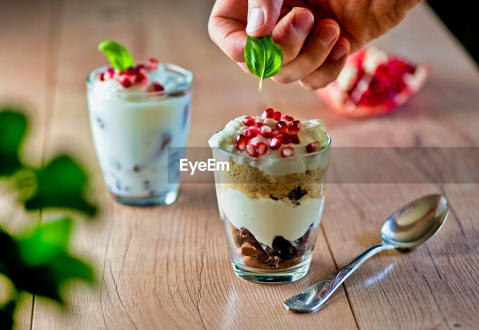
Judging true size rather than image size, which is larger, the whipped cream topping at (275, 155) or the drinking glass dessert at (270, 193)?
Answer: The drinking glass dessert.
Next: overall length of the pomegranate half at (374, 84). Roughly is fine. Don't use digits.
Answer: Four inches.
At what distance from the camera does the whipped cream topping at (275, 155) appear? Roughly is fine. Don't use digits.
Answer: Eighteen inches.
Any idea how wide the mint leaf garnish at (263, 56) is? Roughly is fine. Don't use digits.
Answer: One inch.
